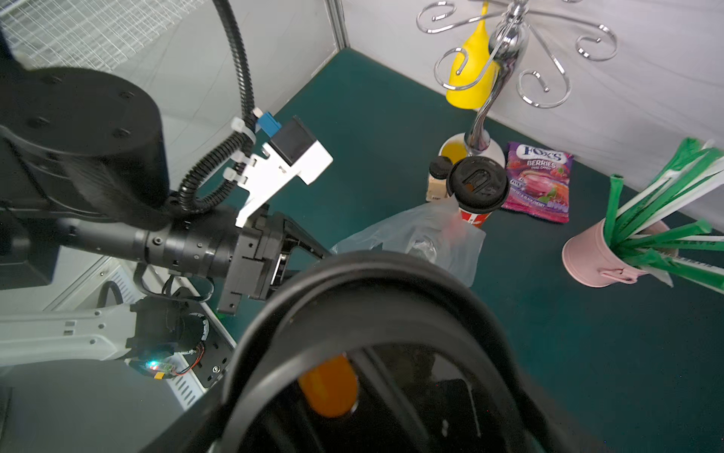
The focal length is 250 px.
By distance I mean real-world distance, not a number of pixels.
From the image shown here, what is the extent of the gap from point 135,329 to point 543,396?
0.501m

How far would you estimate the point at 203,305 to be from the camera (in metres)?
0.528

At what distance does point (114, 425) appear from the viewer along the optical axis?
1.544ft

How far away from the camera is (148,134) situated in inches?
5.36

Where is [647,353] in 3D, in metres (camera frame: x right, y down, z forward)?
(0.462, 0.204, 0.419)

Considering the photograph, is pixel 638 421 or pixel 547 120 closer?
pixel 638 421

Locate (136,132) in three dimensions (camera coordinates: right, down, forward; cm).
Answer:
(-12.3, -4.4, 13.4)

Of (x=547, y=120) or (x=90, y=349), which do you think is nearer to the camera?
(x=90, y=349)

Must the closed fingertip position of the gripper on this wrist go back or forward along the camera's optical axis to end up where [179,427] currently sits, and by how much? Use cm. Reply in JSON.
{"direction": "back", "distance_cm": 3.0}

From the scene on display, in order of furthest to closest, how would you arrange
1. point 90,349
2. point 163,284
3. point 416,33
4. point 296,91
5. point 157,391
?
point 296,91
point 416,33
point 163,284
point 157,391
point 90,349

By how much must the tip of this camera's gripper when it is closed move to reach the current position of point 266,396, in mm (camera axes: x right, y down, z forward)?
(-24, -14, -38)

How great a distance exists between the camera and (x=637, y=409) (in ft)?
1.294

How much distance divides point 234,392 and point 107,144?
0.433ft

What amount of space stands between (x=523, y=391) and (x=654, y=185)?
1.475 ft

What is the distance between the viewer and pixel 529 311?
0.464 m

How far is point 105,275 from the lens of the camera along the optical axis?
1.924ft

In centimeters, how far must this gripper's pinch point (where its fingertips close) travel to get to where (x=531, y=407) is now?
5.1

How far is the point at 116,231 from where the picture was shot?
0.178m

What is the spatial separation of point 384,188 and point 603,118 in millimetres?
432

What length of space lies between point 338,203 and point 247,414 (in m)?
0.545

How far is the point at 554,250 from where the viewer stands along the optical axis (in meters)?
0.498

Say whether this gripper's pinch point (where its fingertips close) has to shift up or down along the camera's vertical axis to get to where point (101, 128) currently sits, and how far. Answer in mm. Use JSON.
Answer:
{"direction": "up", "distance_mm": 94}

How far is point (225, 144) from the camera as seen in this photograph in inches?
7.37

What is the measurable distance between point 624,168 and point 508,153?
214mm

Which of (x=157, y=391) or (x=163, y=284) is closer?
(x=157, y=391)

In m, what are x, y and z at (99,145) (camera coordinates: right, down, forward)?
(-0.131, -0.035, 0.124)

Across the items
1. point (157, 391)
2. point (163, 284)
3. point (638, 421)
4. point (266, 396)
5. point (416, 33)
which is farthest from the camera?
point (416, 33)
